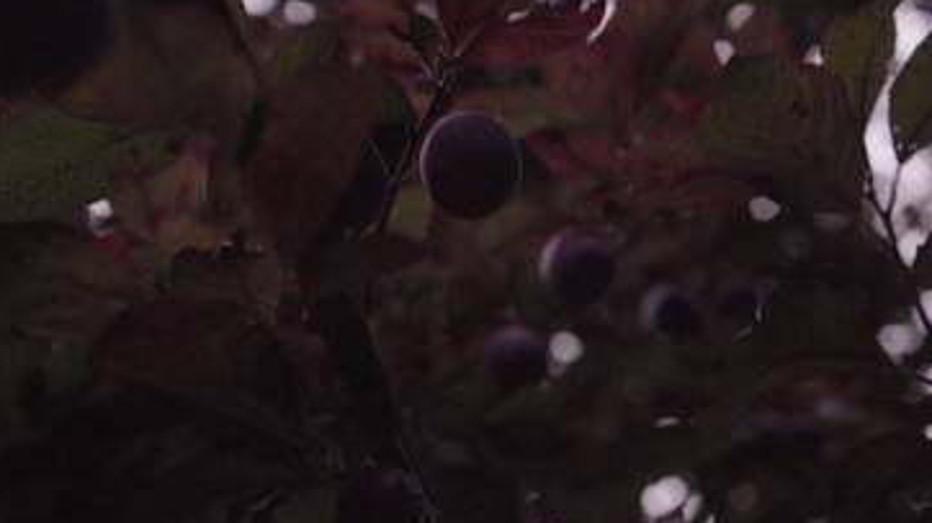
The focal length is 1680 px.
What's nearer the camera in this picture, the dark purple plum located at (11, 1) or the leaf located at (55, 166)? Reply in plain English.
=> Between the dark purple plum located at (11, 1) and the leaf located at (55, 166), the one that comes first in depth is the dark purple plum.
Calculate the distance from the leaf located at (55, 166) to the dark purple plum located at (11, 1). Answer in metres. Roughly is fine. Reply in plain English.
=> As the crow flies, the leaf located at (55, 166) to the dark purple plum located at (11, 1) is 0.08 metres.
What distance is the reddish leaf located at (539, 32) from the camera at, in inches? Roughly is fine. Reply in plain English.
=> The estimated depth of the reddish leaf located at (539, 32) from the camera is 16 inches.
